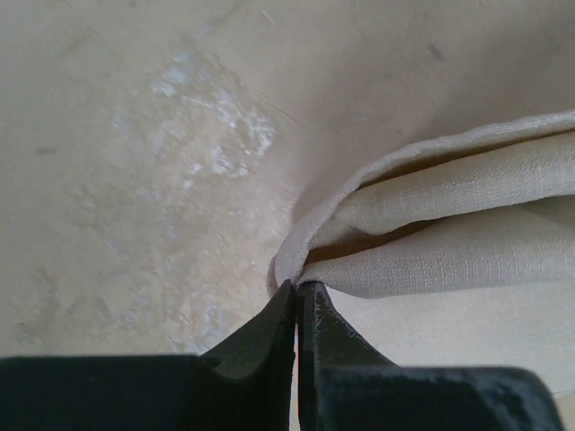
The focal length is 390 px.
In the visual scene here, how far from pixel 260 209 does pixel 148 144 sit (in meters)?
0.077

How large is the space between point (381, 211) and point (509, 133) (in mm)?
52

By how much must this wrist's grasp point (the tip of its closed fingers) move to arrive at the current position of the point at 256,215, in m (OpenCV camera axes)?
(-0.026, -0.026, 0.100)

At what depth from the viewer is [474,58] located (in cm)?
20.2

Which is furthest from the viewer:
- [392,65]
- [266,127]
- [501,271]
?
[266,127]

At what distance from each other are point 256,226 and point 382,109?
0.106 metres

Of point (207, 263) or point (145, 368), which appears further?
point (207, 263)

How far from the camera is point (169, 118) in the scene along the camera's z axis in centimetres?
23.4

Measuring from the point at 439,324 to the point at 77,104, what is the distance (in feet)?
0.875

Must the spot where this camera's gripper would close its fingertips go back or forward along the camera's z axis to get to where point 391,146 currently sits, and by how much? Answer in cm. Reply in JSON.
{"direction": "forward", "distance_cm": 7.5}

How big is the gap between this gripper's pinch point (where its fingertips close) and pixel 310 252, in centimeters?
1.2

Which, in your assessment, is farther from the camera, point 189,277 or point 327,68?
point 189,277

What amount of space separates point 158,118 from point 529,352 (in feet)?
0.947

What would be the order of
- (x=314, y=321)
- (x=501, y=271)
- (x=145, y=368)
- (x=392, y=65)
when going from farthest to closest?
(x=392, y=65) → (x=501, y=271) → (x=314, y=321) → (x=145, y=368)

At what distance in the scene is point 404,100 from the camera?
213mm

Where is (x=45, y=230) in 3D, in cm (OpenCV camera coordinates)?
(-15.9, 1.0, 27.0)

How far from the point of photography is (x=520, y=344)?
25.1 centimetres

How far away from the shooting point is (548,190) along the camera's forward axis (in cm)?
12.3

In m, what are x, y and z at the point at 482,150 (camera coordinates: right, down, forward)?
(0.071, -0.024, 0.135)

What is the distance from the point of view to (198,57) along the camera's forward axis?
0.724 ft

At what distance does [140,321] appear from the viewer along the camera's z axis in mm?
286

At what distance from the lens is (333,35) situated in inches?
8.18

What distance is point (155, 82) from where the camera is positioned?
229 mm

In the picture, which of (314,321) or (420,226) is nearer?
(314,321)

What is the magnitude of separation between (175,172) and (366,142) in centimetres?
11.8

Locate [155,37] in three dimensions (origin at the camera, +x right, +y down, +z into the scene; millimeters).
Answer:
(-72, -98, 220)

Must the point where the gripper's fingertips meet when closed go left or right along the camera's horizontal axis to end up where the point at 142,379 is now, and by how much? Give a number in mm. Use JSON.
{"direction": "left", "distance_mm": 19}
